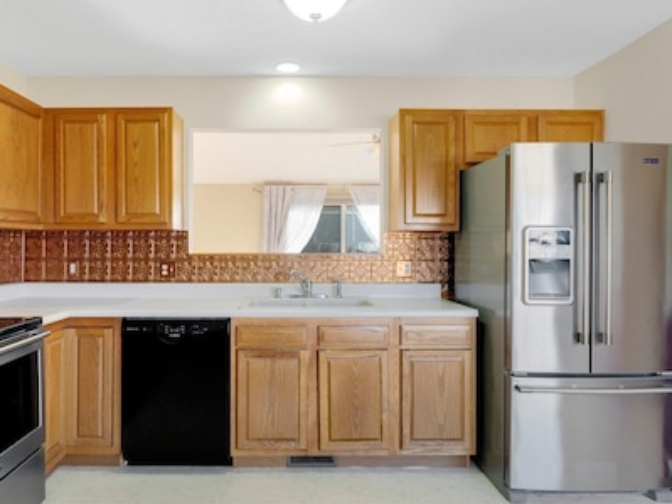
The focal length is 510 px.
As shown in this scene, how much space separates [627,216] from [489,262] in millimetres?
678

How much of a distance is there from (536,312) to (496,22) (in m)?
1.51

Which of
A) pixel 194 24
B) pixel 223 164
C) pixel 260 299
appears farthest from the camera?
pixel 223 164

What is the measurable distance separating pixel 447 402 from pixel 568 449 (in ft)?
2.01

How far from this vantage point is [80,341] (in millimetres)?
2765

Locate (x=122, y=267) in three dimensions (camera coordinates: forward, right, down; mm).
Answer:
(3369, -1479, 104)

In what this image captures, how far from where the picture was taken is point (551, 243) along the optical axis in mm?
2621

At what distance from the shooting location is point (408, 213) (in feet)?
10.7

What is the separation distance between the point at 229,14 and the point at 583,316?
2.32m

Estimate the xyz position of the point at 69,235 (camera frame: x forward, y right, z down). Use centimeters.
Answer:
(333, -184, -12)

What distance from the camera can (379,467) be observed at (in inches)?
116

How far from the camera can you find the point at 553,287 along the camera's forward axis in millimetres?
2639

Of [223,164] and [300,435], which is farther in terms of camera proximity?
[223,164]

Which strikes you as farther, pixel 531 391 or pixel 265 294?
pixel 265 294

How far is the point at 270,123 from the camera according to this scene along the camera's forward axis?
3460mm

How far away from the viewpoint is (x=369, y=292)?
351 cm

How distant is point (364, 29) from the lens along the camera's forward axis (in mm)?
2735

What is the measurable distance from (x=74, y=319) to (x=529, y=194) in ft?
8.32

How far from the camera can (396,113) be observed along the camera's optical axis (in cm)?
347

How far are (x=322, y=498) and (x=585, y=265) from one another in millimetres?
1748

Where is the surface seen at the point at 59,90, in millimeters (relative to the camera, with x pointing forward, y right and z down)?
(3345, -1924, -1125)

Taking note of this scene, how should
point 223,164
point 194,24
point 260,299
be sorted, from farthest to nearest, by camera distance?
point 223,164 > point 260,299 > point 194,24

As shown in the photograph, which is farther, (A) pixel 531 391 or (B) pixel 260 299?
(B) pixel 260 299
